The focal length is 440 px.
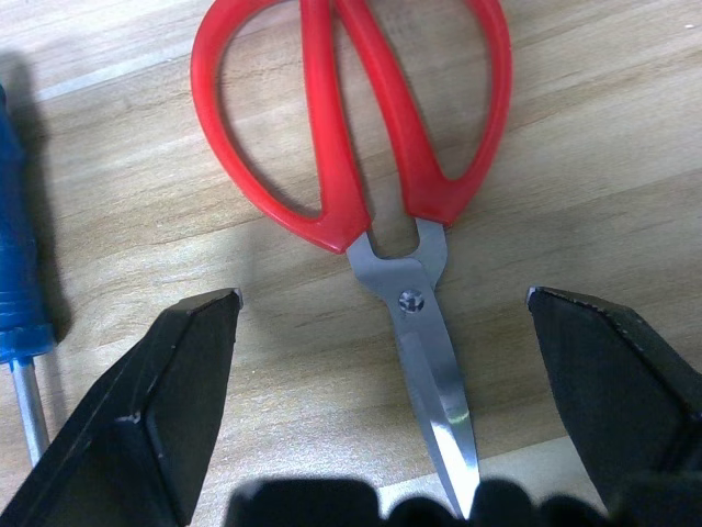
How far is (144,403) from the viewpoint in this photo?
0.202ft

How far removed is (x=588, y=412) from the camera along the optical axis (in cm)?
8.0

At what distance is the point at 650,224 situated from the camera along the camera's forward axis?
0.380 ft

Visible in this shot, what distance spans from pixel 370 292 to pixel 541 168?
2.33 inches

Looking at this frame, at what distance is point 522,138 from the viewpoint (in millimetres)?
121

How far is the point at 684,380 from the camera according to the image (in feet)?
0.207

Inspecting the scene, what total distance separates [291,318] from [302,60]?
0.077 m

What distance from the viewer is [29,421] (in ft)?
0.374

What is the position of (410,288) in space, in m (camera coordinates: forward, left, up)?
(0.114, -0.016, -0.006)

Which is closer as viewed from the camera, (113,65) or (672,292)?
(672,292)

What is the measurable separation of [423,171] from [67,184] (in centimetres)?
11.0

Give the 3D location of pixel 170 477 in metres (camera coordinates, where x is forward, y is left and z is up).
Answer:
(0.066, 0.028, -0.032)

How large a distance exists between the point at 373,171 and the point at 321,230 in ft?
0.077

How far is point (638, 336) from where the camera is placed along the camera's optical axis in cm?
7.1

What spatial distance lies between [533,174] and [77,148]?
0.139m

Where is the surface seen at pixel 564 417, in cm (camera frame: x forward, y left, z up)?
(8.8, -4.4, -3.1)

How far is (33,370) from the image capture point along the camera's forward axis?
117mm

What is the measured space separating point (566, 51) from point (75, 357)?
169 mm

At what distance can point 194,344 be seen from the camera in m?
0.076
